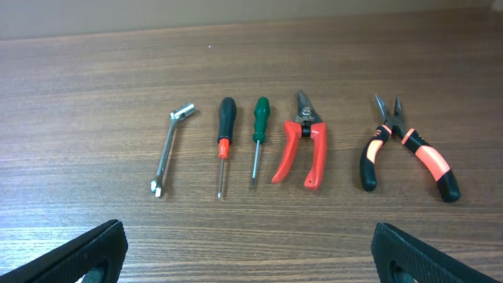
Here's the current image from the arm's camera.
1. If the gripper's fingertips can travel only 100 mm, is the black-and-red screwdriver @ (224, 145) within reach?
no
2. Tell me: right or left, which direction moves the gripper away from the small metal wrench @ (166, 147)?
right
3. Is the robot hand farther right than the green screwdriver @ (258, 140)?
no
